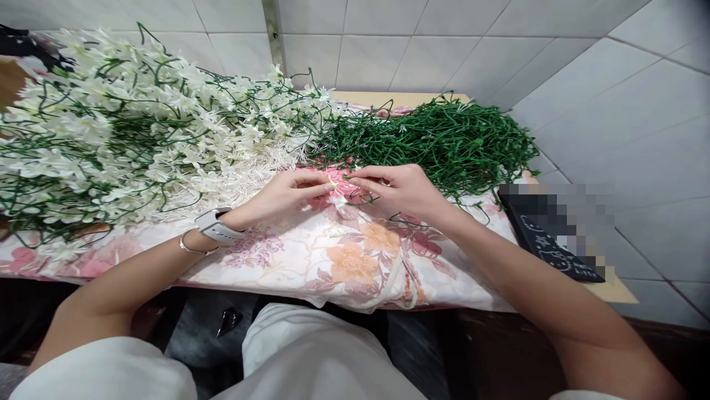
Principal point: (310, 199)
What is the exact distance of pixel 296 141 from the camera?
301 mm

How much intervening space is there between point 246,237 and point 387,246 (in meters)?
0.20

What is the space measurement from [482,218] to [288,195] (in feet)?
0.98

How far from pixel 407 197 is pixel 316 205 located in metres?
0.13

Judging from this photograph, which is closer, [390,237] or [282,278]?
[282,278]

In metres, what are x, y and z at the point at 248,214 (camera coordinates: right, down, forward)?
(-0.067, 0.021, 0.189)

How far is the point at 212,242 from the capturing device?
197 mm

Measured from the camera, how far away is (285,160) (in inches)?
12.05

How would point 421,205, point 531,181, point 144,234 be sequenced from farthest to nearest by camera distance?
point 531,181 → point 144,234 → point 421,205

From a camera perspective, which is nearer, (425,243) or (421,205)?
(421,205)

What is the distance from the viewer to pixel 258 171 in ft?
0.95

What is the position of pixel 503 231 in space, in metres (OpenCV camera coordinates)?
(0.286, 0.060, 0.259)

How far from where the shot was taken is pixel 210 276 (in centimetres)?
22.3

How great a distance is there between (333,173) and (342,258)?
0.19 metres

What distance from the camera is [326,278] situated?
0.718ft

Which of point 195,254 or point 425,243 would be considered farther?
point 425,243

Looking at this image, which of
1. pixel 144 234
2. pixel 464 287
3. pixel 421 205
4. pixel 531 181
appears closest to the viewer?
pixel 421 205

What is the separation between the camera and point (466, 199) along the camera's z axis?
0.28m

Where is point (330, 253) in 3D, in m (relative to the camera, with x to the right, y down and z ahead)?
(0.027, 0.095, 0.235)

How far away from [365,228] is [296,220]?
4.02 inches

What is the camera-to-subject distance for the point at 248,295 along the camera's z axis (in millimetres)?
537

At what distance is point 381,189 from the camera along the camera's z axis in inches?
8.08

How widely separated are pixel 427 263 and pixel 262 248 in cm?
22.1
